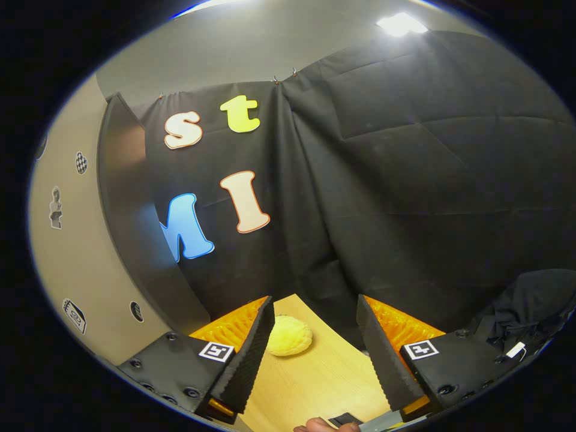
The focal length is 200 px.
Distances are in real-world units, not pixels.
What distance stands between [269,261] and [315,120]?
782mm

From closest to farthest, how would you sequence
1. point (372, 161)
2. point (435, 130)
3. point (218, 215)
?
point (435, 130), point (372, 161), point (218, 215)

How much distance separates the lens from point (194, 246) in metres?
0.731

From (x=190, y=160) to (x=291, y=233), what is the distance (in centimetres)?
61.7

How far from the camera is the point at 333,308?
2.905ft

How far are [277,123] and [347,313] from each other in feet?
3.904

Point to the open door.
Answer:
(72, 240)

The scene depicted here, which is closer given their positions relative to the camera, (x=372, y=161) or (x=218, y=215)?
(x=372, y=161)

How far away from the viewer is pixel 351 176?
0.707 metres

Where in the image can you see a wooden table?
(318, 378)

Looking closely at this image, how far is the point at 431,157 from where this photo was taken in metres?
0.470

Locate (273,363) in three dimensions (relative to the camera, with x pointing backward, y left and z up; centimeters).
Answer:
(-43.0, 6.9, -52.2)

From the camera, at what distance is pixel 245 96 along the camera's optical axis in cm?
87.3

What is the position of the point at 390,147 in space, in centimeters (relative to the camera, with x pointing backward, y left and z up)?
(-56.7, -35.2, 27.8)

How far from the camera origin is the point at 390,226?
621mm

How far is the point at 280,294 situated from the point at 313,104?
1.085 meters

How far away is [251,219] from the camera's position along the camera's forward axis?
0.863 m

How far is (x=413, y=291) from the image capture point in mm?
571

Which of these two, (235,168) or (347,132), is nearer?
(347,132)
